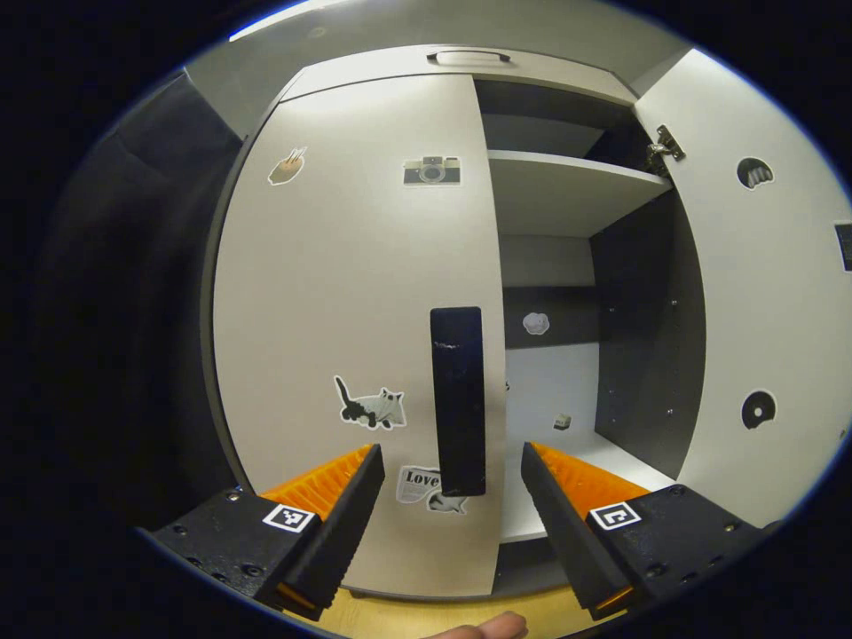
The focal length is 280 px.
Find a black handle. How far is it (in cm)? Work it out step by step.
Location: (454, 322)
Edge pixels: (434, 402), (484, 400)
Apparent size = √((484 − 434)² + (402 − 400)²) = 50 px
True size ≈ 2.9 cm
Distance = focal length × true size / apparent size = 280 × 2.9 / 50 = 16.2 cm
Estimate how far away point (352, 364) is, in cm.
18.8
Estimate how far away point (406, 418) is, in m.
0.188
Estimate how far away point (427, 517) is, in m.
0.189
